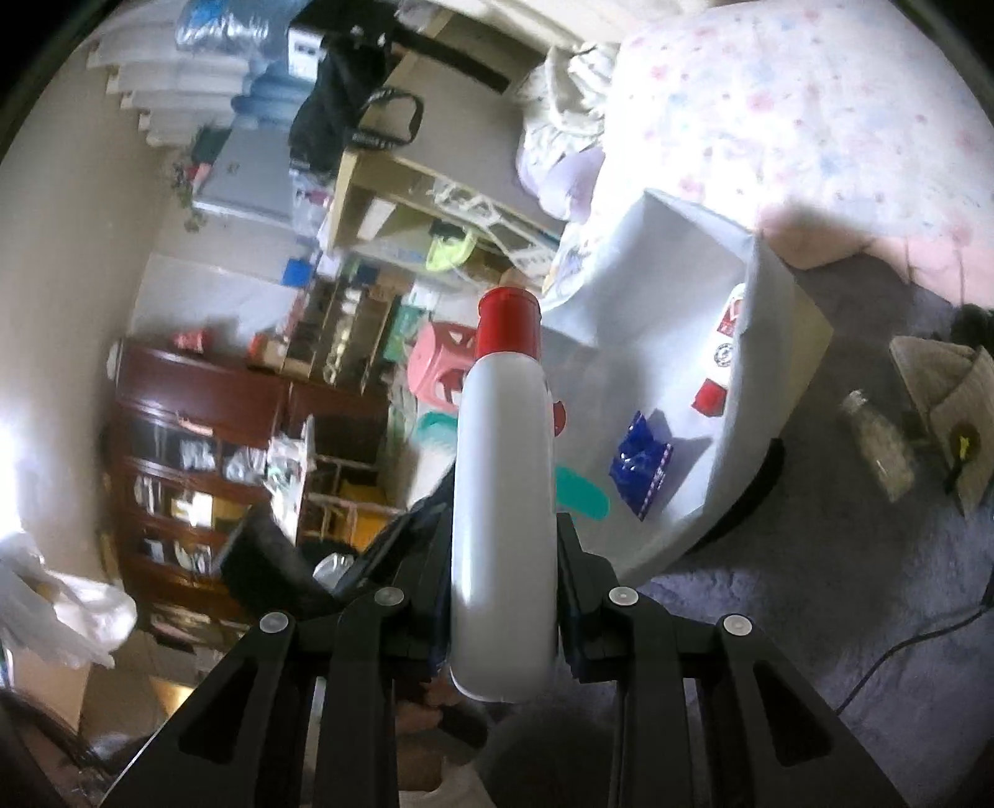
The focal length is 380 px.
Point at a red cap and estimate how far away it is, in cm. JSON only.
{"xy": [509, 323], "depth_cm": 12.3}
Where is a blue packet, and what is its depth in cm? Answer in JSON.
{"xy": [640, 463], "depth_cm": 32.9}
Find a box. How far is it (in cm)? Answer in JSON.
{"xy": [653, 299], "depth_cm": 29.1}
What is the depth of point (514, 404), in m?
0.095
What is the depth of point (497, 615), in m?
0.073
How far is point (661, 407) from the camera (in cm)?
35.4
